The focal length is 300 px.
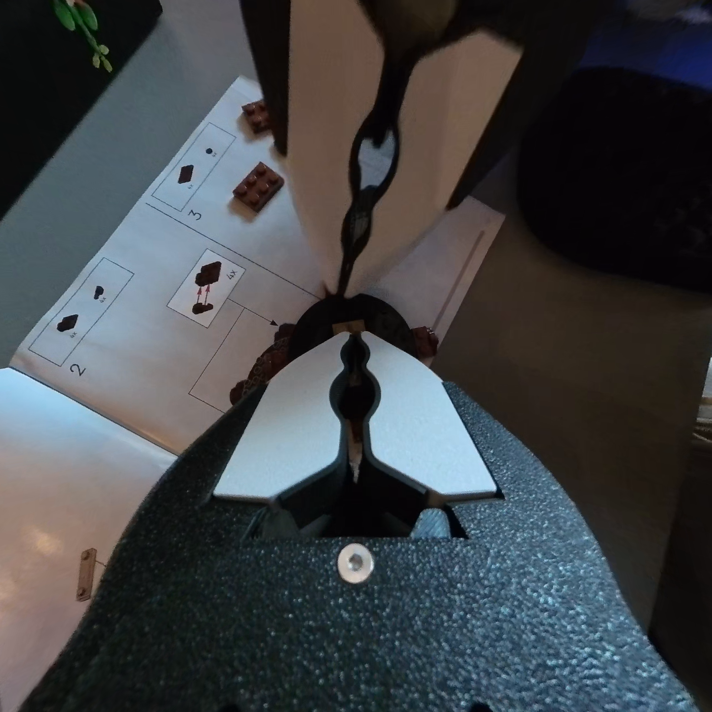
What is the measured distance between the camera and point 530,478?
0.219 ft

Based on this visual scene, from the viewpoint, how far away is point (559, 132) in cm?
17.3

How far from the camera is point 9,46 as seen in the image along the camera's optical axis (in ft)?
0.411

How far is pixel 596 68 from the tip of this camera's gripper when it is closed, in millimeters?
222

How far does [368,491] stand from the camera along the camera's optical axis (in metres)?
0.076

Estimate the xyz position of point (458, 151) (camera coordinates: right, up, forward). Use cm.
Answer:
(3.2, 6.3, 9.3)

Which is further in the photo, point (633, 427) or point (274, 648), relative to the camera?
point (633, 427)

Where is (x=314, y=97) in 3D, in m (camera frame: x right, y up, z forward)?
(-0.012, 0.076, 0.087)

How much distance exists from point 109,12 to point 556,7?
0.690ft

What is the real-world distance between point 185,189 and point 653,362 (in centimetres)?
27.9

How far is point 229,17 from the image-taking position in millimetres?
181

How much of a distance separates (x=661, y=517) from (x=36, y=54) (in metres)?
0.376

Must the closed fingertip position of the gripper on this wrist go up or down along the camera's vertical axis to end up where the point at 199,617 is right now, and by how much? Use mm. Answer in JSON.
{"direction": "down", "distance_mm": 47}

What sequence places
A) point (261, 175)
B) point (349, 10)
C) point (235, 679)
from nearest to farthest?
point (235, 679) < point (349, 10) < point (261, 175)

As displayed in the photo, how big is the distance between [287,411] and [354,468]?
0.074 m

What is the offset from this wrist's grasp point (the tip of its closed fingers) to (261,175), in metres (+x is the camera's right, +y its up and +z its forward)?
(-0.052, 0.090, 0.019)

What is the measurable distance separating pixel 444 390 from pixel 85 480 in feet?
0.501

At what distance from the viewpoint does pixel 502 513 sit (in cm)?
6.0

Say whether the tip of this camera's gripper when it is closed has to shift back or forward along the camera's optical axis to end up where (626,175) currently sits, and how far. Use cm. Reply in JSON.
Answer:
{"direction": "forward", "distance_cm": 2.3}

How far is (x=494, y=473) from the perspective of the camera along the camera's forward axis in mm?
68

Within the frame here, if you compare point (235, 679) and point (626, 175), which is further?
point (626, 175)

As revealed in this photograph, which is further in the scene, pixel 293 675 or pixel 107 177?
pixel 107 177

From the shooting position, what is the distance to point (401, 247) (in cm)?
11.3

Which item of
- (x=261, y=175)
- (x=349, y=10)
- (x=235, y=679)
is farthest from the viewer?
(x=261, y=175)

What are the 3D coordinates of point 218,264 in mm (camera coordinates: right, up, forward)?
(-72, 48, 156)

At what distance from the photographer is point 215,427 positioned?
0.267ft
